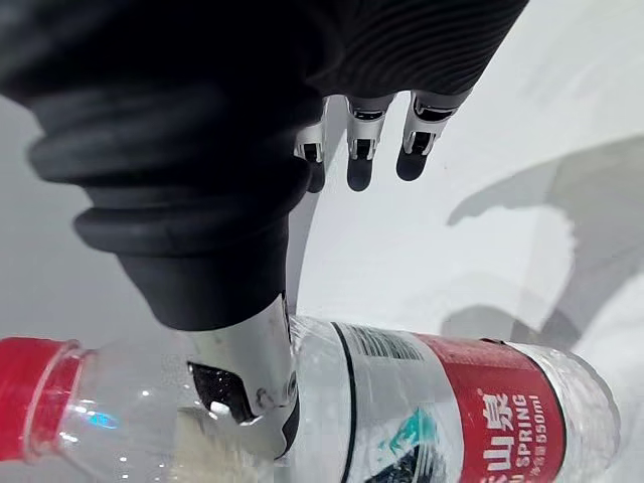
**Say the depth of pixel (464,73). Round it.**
0.07 metres

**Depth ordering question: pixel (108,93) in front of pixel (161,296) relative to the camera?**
Yes

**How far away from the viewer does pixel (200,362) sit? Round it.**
0.07 metres

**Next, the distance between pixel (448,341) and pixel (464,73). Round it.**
0.09 metres

